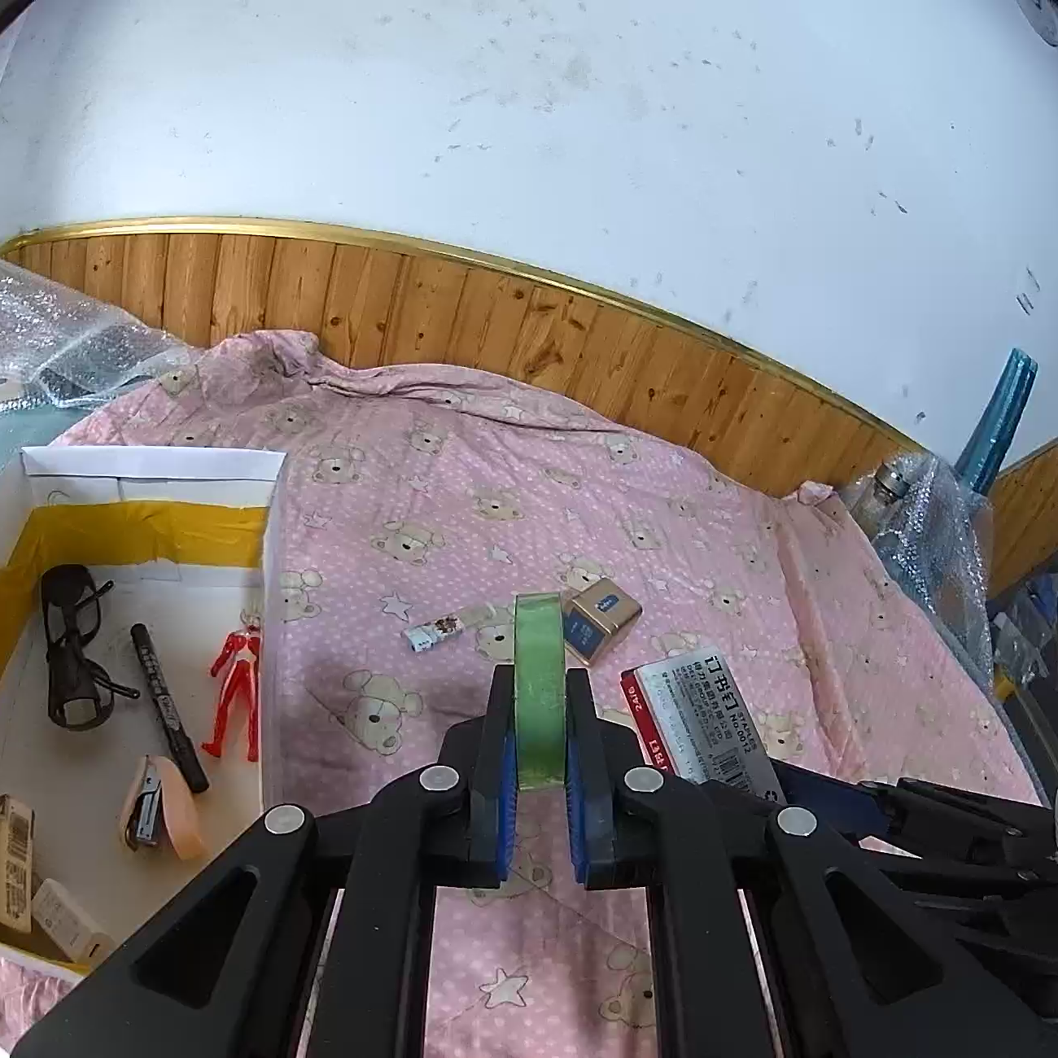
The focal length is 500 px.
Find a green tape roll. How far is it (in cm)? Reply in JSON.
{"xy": [540, 648], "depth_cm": 10.2}
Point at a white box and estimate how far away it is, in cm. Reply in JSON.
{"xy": [179, 526], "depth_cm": 29.0}
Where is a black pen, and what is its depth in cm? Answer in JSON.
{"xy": [183, 751], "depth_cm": 22.2}
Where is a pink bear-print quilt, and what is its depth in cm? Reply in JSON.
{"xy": [437, 490], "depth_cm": 53.0}
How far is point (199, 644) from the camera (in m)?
0.290
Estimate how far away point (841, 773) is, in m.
0.372
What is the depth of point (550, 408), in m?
0.692
